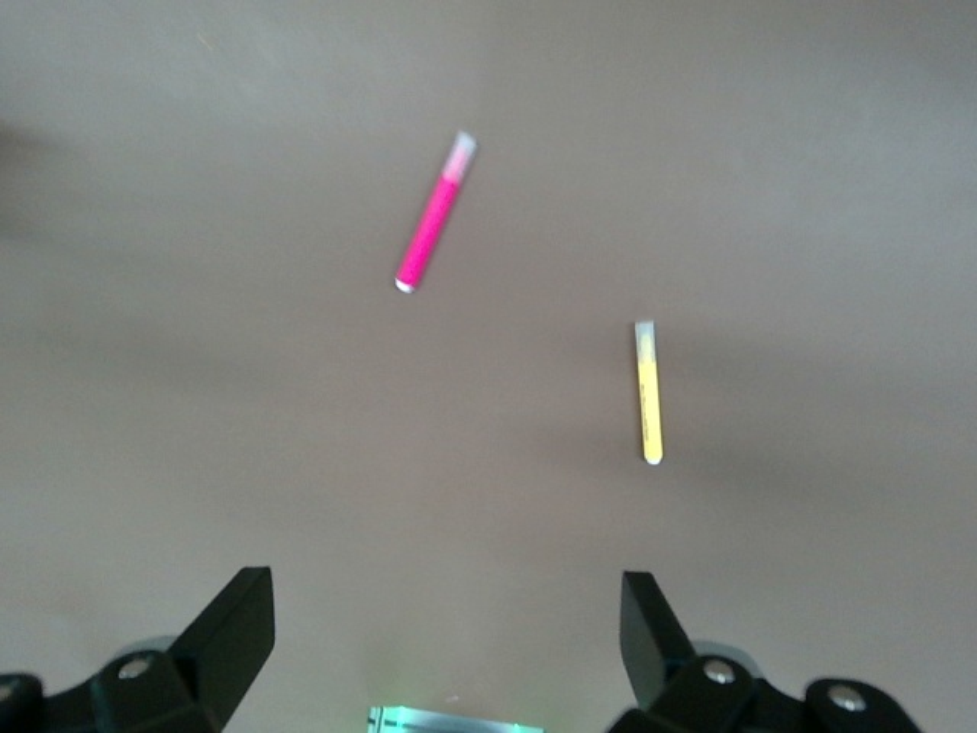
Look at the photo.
> How far past the fingertips, in the pointing direction, is the magenta pen located at (463, 151), in millimetres?
330
> Forward gap along the gripper's axis between gripper tips and the yellow pen located at (643, 329), in millimetres?
354
> What horizontal-and-vertical displacement aligns the gripper with the yellow pen located at (643, 329), in millimetres? Positive means right and up.
+145, +53
